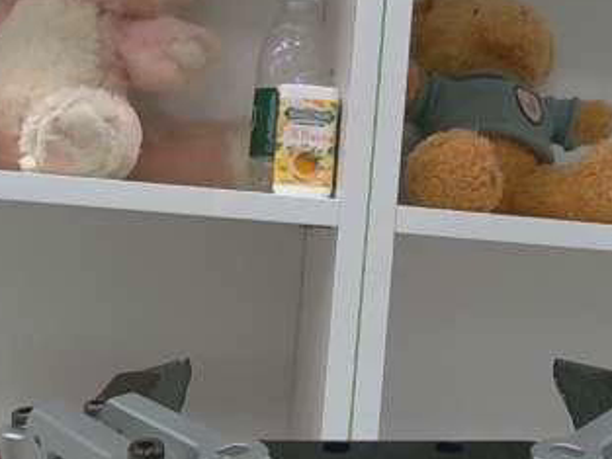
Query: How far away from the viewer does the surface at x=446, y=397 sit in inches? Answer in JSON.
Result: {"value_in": 30}
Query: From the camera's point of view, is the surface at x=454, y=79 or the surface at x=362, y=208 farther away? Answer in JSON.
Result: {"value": "surface at x=454, y=79"}
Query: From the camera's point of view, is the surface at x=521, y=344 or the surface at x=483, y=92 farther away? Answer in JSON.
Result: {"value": "surface at x=521, y=344"}
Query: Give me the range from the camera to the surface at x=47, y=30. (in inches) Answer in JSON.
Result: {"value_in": 23}
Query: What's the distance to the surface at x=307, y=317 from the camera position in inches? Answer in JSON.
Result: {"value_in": 26}
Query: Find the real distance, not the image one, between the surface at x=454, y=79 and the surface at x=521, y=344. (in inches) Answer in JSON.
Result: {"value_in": 11}
